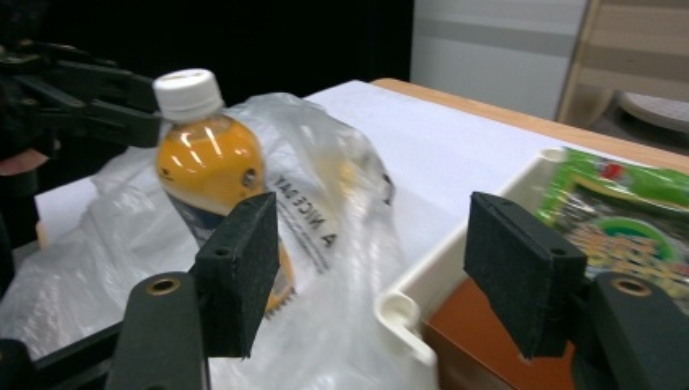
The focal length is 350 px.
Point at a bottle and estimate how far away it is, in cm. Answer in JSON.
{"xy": [208, 163], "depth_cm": 16.3}
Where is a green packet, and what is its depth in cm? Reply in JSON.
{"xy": [616, 202], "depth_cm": 21.2}
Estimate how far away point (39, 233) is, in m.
0.356
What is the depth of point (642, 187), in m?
0.207
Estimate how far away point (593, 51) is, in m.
1.192
